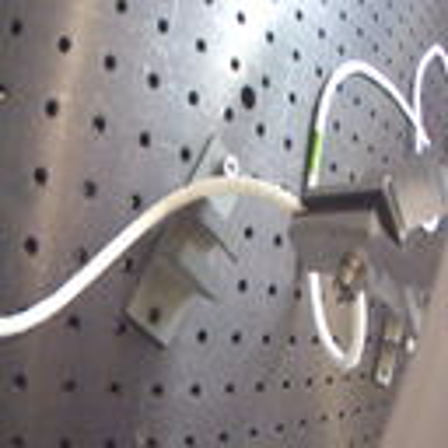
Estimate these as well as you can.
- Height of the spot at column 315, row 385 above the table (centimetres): 0
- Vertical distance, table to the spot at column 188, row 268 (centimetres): 3
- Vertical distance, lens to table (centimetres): 17
